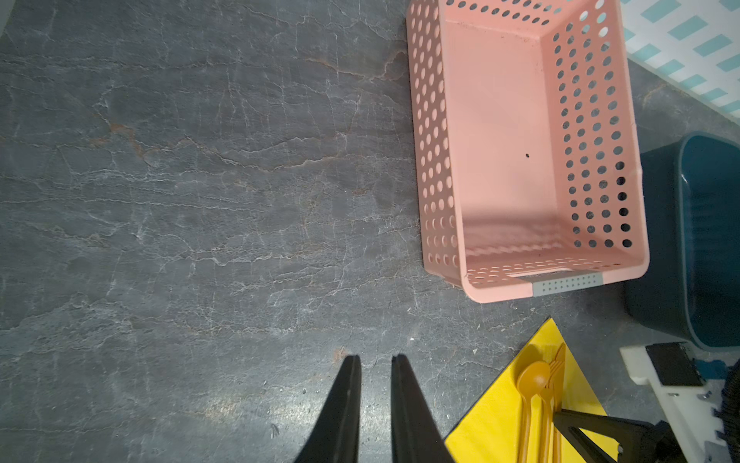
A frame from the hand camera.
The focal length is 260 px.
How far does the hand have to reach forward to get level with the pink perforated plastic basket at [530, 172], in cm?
24.8 cm
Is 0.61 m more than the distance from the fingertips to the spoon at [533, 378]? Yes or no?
yes
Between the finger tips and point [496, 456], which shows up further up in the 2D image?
the finger tips
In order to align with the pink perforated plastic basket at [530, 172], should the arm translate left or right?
right
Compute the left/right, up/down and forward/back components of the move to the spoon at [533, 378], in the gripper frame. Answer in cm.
right 17.9 cm, down 18.6 cm, forward 12.2 cm
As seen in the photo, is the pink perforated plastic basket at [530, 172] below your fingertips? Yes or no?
no
